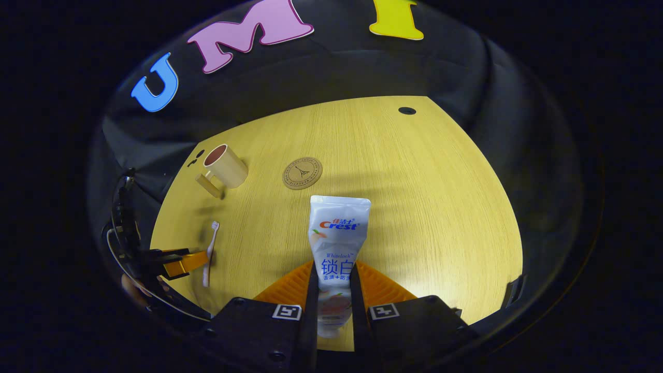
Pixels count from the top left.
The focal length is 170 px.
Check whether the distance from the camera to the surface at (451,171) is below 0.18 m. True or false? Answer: False
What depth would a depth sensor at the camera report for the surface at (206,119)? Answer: About 0.503 m
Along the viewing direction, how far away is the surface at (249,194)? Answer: About 0.361 m
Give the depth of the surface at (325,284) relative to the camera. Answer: About 0.111 m
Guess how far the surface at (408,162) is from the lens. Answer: About 0.320 m
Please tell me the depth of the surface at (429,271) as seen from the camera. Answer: About 0.193 m
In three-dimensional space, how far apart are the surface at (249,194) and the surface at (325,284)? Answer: About 0.322 m
